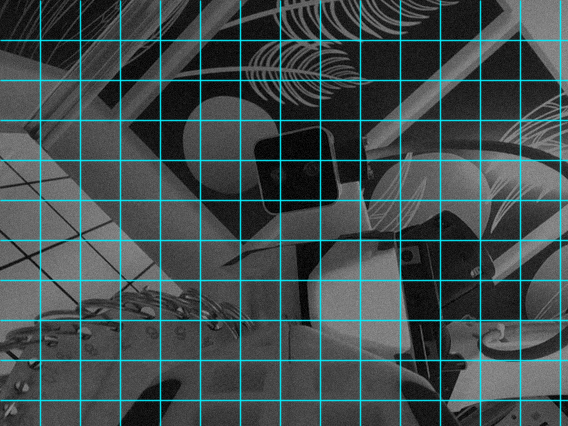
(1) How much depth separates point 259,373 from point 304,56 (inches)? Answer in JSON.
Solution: {"value_in": 21.3}
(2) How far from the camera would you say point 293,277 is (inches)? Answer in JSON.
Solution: {"value_in": 6.0}
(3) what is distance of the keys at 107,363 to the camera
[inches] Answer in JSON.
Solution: {"value_in": 4.3}
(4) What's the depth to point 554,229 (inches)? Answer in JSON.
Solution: {"value_in": 26.0}
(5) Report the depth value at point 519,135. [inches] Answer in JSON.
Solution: {"value_in": 24.6}
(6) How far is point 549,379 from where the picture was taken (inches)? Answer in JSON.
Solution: {"value_in": 11.5}
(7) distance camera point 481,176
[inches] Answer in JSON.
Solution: {"value_in": 25.4}
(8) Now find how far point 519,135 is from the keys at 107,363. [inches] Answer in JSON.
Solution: {"value_in": 28.8}
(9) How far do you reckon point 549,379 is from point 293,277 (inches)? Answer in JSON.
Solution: {"value_in": 11.2}
